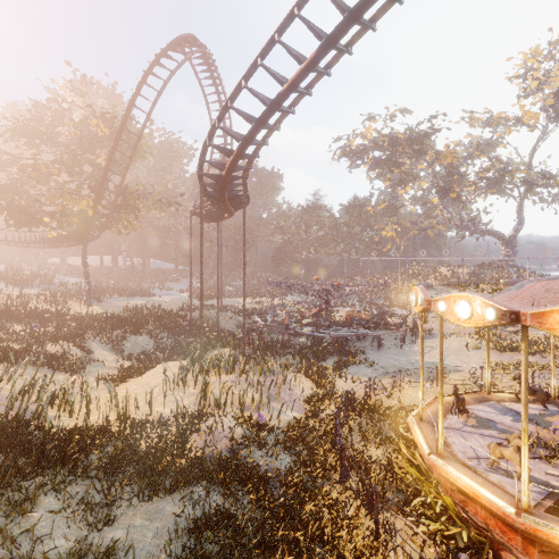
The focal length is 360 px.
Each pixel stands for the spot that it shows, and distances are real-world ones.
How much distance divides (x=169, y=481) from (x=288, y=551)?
3.25m

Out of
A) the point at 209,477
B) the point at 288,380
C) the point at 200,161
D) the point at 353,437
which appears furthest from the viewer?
the point at 288,380

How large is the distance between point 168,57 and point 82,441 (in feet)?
83.9

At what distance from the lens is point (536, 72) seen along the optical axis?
175 feet

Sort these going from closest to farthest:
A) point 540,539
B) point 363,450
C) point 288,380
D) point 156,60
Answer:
point 540,539, point 363,450, point 288,380, point 156,60

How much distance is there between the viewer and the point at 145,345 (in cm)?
2320

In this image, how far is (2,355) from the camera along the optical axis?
1545 cm

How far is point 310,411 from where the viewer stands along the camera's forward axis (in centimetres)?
1452

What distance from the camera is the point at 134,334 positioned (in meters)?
23.1

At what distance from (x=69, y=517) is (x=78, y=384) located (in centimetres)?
1072

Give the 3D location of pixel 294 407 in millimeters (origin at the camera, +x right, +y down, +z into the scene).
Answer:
(529, 5035, 14854)

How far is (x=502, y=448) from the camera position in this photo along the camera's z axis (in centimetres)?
831

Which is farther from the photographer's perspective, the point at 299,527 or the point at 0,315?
the point at 0,315

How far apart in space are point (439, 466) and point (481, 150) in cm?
5233

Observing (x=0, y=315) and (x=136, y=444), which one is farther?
(x=0, y=315)

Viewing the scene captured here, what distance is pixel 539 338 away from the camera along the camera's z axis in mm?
28172

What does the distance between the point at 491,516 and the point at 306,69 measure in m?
12.0

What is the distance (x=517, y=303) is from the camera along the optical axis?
28.4 ft

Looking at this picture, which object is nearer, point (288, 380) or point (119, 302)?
point (288, 380)

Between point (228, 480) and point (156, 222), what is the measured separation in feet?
235

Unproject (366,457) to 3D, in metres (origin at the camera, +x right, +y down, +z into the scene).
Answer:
(2.68, 5.60, 12.14)

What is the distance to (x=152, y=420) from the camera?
1141 centimetres

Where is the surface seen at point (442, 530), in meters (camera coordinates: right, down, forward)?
(3.61, 5.62, 8.89)
